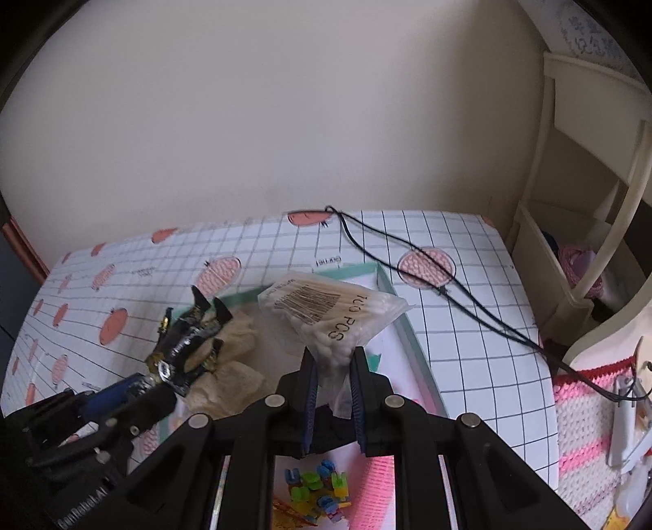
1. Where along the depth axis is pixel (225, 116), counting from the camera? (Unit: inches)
The camera is 11.2 inches from pixel (225, 116).
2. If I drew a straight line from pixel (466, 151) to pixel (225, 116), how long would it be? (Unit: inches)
Roughly 14.2 inches.
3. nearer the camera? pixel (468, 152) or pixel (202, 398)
Should be pixel (202, 398).
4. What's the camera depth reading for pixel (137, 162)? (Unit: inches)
12.8 inches.
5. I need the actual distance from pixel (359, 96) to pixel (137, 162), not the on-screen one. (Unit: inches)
Just about 16.1 inches.
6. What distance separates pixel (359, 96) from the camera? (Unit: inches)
Depth: 10.2 inches.
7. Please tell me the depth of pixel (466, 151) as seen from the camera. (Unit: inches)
Roughly 11.5 inches.
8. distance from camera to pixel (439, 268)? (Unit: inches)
I'd say 10.4 inches.
